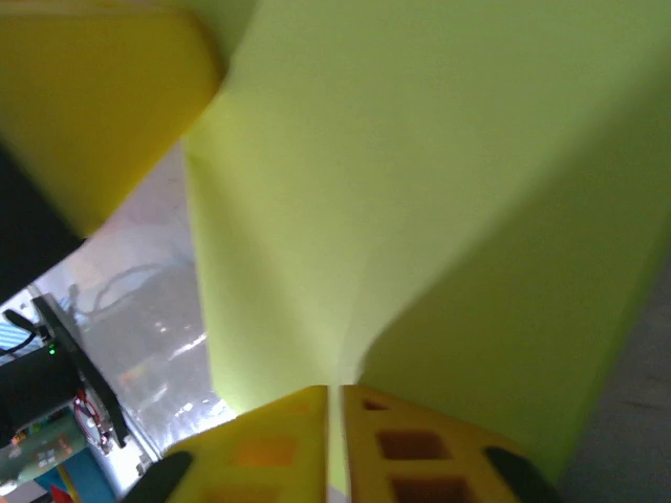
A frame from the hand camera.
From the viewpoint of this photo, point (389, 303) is 73 mm away.
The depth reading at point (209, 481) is 57 mm.
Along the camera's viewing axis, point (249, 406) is 137 mm out.
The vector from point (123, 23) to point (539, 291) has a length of 70 mm.
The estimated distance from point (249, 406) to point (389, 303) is 85 mm.
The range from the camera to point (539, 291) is 53 mm.
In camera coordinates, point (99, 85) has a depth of 60 mm.
